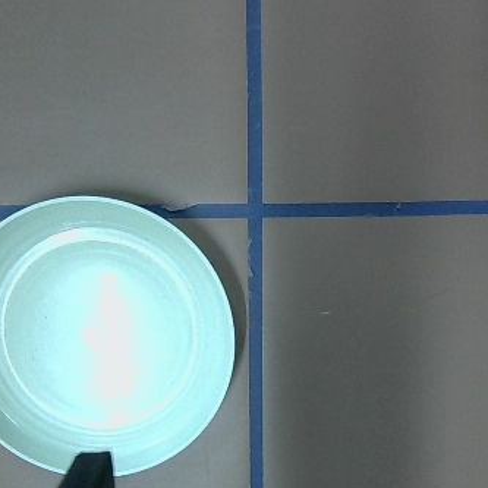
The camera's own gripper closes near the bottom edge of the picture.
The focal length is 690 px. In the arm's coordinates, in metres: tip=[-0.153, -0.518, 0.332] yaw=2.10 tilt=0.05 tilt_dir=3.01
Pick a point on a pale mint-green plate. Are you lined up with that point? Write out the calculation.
Pale mint-green plate: at (90, 333)
Spot straight below the gripper: (282, 280)
Gap right in the image ≈ -0.135 m
Gap up in the image ≈ -0.035 m
Image right, in the arm's axes = (cos(yaw), sin(yaw)) = (cos(2.10), sin(2.10)) = (-0.505, 0.863)
Image up, in the arm's axes = (-sin(yaw), cos(yaw)) = (-0.863, -0.505)
Move = gap right × image right + gap up × image up = -0.135 × (-0.505, 0.863) + (-0.035) × (-0.863, -0.505) = (0.098, -0.099) m
New position = tip + move = (-0.153, -0.518) + (0.098, -0.099) = (-0.055, -0.617) m
Distance to move = √(0.098² + (-0.099)²) = 0.139 m
Lined up (within 0.02 m)? 0.139 ≥ 0.02, so no
